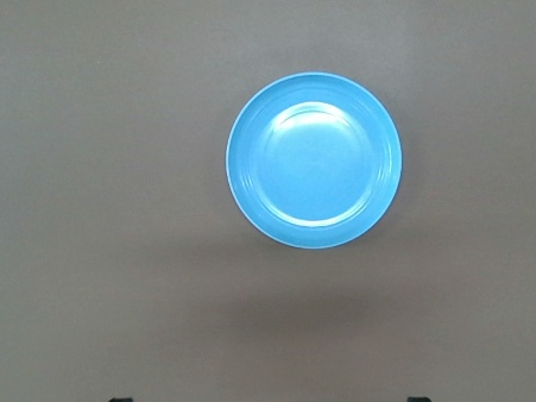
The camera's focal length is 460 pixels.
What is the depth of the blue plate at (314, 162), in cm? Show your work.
Real size ≈ 19.5 cm
Opposite edges: (314, 73), (314, 247)
Size in pixels = 247 − 73 = 174 px
Depth = focal length × real size / size in pixels = 460 × 19.5 / 174 = 51.6 cm
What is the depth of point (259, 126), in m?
0.523
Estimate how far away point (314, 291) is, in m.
0.572
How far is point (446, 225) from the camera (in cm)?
55.5
